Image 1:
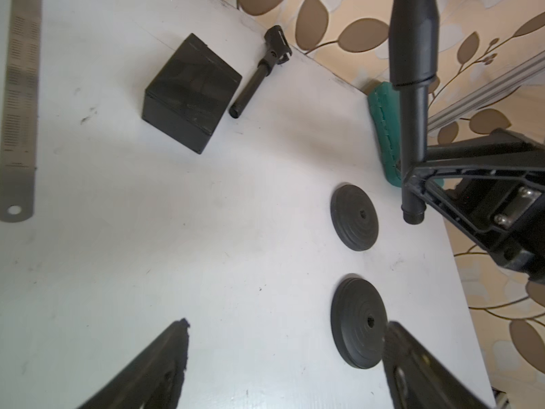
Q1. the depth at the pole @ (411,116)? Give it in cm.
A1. 15.7 cm

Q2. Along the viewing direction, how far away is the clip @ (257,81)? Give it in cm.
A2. 34.4 cm

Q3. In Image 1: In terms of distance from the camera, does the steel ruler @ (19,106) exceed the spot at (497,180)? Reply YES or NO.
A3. YES

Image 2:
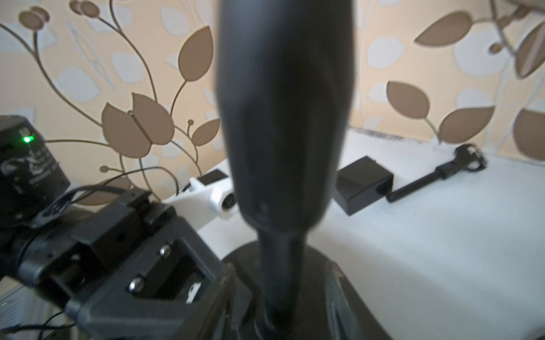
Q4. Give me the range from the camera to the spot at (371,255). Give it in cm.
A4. 29.7 cm

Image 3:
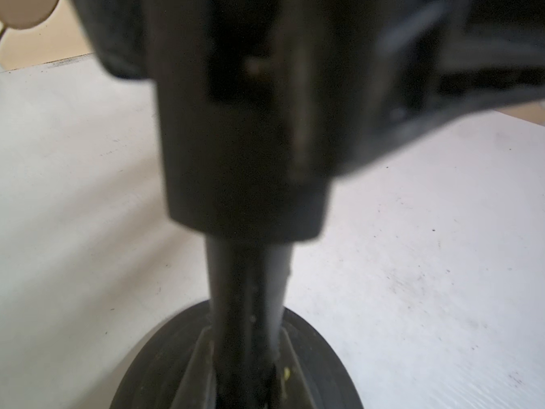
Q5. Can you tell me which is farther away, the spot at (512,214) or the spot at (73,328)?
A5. The spot at (512,214)

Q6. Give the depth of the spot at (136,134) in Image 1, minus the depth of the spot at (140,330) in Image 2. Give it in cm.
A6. 14.7 cm

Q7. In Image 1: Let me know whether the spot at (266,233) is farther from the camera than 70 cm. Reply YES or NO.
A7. NO

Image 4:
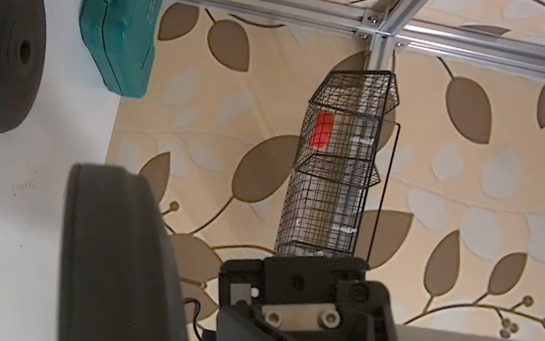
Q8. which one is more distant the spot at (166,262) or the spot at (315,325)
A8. The spot at (315,325)

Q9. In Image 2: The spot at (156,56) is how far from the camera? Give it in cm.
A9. 48.1 cm

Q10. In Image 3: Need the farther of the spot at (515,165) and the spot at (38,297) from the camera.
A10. The spot at (515,165)

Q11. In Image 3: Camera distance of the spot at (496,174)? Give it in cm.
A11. 31.2 cm

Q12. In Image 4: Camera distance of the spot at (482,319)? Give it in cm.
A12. 84.1 cm

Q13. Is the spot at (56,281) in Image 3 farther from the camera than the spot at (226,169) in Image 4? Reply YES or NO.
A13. NO

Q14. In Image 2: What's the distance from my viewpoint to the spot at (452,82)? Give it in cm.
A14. 38.2 cm

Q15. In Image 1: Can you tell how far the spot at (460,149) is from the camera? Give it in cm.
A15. 16.5 cm

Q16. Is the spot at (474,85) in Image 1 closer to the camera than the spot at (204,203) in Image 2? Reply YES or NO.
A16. NO

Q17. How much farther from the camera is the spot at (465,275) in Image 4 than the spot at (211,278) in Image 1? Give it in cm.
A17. 60.4 cm

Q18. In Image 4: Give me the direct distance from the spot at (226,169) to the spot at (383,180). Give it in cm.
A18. 26.3 cm

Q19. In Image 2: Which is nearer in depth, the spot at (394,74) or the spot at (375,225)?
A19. The spot at (375,225)

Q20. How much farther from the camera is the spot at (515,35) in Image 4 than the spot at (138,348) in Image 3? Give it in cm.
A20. 75.1 cm

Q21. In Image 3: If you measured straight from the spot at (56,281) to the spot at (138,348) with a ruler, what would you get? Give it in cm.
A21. 6.6 cm

